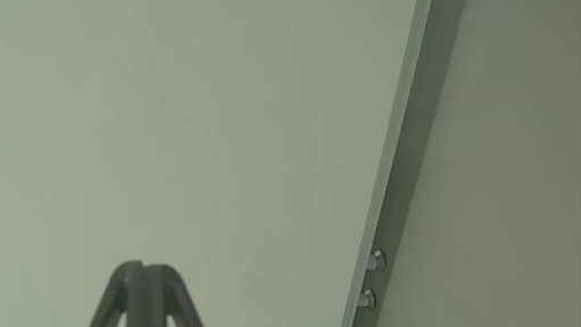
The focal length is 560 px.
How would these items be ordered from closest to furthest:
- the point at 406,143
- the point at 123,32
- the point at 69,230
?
the point at 123,32 → the point at 69,230 → the point at 406,143

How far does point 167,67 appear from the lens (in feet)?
2.434

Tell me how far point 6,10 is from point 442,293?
73.7 cm

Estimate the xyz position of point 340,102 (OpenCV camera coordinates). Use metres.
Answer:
(0.064, -0.084, 0.847)

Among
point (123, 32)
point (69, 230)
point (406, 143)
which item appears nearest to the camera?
point (123, 32)

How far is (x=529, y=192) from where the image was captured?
2.457 ft

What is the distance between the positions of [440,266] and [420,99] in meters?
0.251

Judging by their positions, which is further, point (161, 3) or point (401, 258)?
point (401, 258)

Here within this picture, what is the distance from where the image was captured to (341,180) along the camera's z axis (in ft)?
2.979

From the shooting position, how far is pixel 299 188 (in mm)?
890

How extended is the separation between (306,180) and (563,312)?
360 millimetres

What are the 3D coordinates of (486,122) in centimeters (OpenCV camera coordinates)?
(24.1, -4.8, 81.7)

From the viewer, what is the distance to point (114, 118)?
29.35 inches

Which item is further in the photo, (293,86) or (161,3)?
(293,86)

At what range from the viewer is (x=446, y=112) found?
2.944ft

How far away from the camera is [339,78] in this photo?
83.1 centimetres

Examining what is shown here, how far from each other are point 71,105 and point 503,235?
0.580 meters

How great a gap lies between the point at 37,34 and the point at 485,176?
60.7 centimetres

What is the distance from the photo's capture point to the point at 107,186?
78.4 cm

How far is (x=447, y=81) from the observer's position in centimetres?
89.2

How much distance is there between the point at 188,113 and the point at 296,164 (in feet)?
0.609

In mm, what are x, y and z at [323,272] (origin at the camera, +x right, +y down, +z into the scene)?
(54, 185, 977)

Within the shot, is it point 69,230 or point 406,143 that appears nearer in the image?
point 69,230
